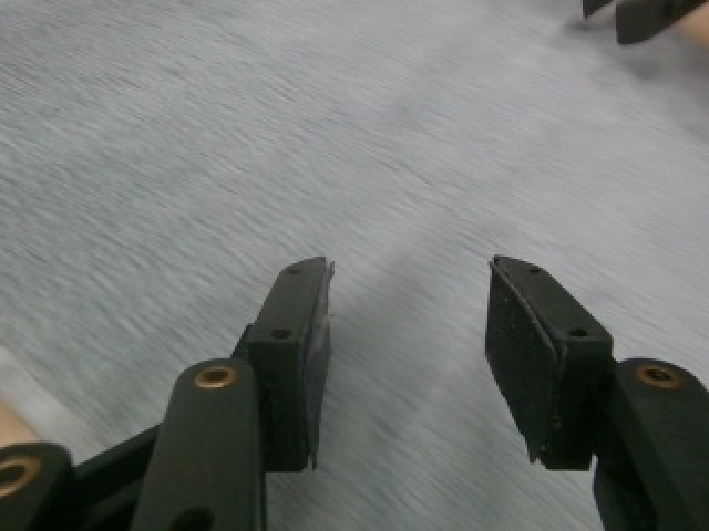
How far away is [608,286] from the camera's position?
176 mm

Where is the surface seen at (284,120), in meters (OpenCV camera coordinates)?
(-0.026, -0.054, 0.180)

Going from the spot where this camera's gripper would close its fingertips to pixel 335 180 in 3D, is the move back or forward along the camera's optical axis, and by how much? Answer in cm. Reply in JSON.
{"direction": "forward", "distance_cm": 5.6}

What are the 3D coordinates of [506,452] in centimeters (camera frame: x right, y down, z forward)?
(3.9, 4.8, 12.2)

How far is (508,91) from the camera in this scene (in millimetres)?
226

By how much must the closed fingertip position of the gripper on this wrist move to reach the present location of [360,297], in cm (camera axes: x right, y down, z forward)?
(-1.0, 0.2, 3.4)

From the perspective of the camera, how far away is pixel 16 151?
0.476 feet

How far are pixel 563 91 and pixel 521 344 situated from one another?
0.659ft

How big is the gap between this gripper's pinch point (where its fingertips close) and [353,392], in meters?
0.033

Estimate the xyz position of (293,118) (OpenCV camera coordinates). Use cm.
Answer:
(-2.3, -5.5, 18.1)

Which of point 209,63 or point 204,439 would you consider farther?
point 209,63

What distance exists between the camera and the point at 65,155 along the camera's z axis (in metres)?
0.148

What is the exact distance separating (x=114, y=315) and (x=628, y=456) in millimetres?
119

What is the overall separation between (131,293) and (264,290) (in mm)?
35

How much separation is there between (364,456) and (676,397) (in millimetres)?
79

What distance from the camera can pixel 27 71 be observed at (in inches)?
6.40

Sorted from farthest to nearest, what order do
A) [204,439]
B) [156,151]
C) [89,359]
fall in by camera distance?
[156,151]
[89,359]
[204,439]

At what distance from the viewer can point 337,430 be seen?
124 millimetres

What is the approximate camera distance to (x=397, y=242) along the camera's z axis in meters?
0.162

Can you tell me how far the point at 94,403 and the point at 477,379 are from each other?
0.325 feet

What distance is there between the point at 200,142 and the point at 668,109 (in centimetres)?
24.2

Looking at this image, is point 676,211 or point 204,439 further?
point 676,211

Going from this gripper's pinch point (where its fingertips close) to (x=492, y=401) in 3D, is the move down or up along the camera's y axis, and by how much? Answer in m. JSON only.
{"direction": "down", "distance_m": 0.030}

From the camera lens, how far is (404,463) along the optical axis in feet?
0.408

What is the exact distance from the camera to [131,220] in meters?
0.142

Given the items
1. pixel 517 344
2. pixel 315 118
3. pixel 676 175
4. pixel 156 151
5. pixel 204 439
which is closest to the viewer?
pixel 204 439

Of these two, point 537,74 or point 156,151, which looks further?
point 537,74
